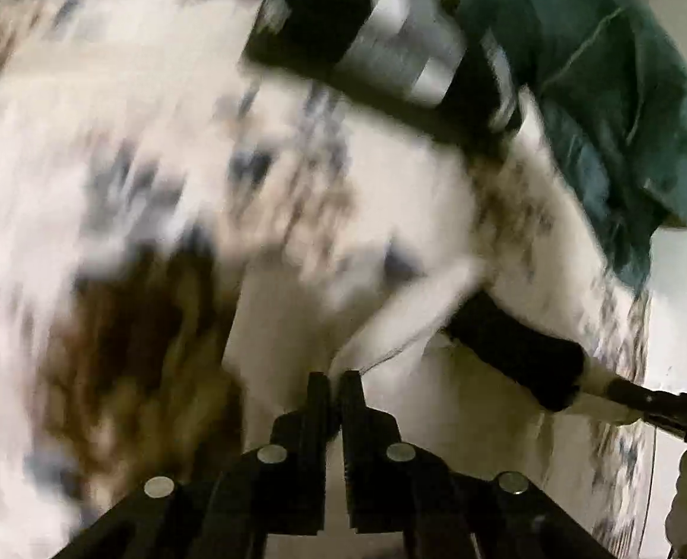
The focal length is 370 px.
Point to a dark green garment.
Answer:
(599, 77)

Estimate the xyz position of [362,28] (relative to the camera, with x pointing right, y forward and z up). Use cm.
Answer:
(1.8, 25.0, 20.5)

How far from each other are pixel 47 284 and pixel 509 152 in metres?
0.54

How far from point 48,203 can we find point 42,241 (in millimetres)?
26

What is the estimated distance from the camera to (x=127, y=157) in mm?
208

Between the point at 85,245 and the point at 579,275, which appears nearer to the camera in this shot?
the point at 85,245

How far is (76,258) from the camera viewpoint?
7.01 inches

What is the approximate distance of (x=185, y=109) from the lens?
9.44 inches

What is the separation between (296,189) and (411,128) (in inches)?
6.36

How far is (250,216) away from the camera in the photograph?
24.6 centimetres

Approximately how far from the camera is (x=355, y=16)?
0.24 m

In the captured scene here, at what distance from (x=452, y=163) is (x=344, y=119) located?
13.9cm

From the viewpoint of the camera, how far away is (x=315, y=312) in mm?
251

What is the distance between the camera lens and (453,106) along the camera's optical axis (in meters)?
0.33

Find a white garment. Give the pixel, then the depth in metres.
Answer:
[302,320], 0.243 metres

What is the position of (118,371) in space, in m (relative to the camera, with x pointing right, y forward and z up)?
(-0.127, 0.176, -0.052)

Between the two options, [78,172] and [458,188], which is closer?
[78,172]

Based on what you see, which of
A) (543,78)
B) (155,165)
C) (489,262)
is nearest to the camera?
(155,165)

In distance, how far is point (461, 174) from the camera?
38.9cm
